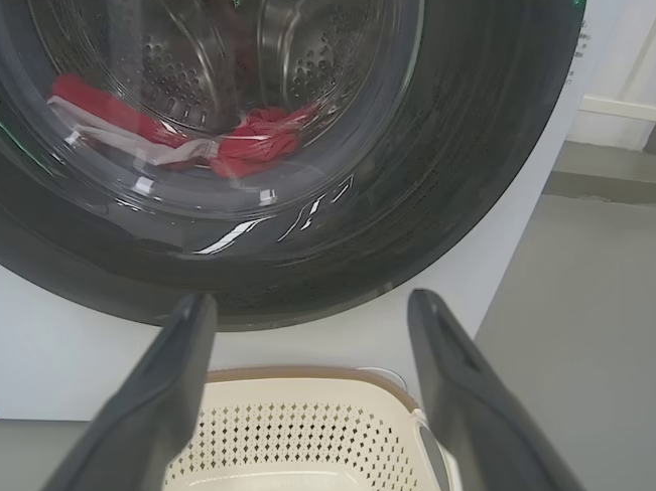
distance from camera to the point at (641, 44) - 48.5in
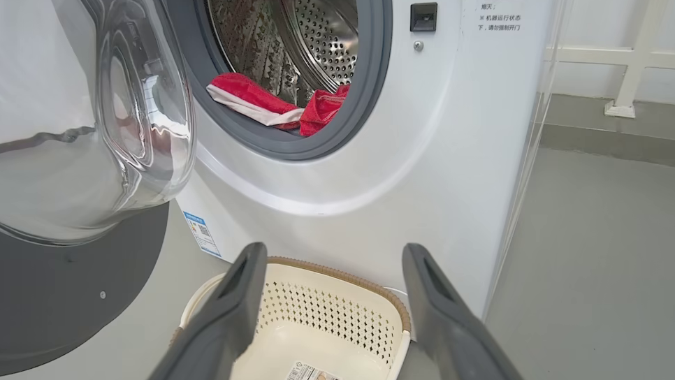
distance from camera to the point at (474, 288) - 15.1in
